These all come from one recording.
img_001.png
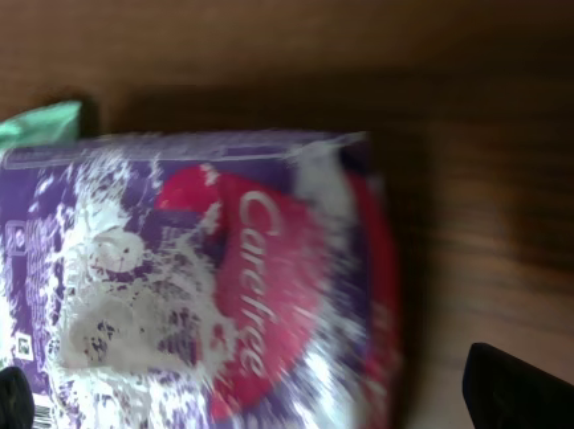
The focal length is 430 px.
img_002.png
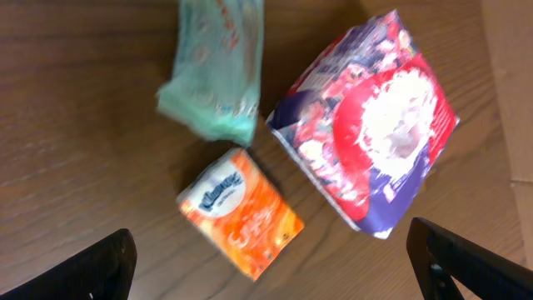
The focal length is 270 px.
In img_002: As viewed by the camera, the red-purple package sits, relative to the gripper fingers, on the right.
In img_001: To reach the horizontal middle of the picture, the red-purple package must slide right.
